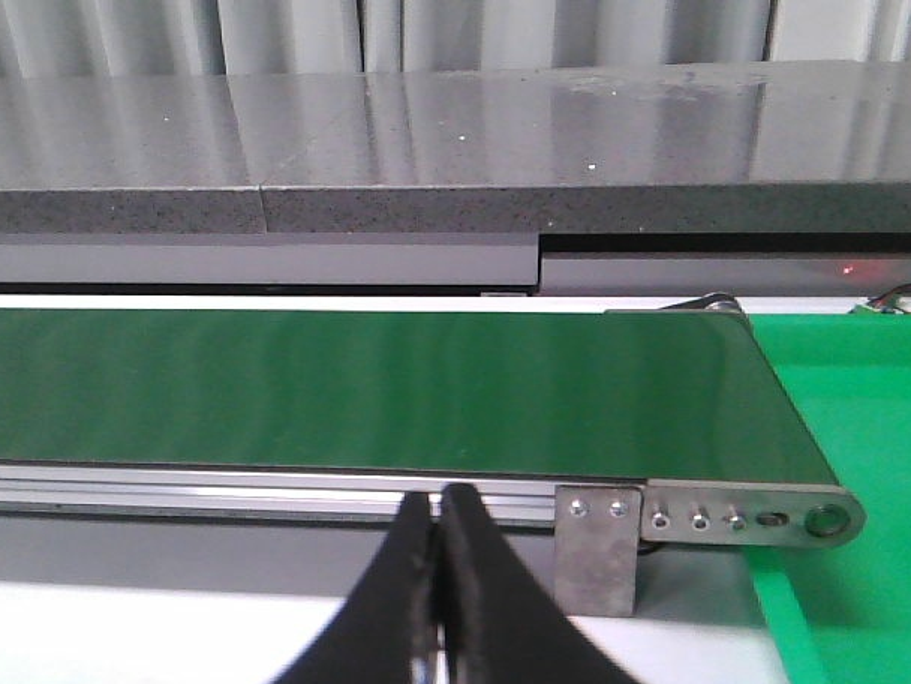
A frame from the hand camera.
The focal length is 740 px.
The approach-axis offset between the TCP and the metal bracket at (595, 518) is 15.8 centimetres.
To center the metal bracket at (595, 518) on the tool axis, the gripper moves 6.2 centimetres to the right and 10.1 centimetres down.
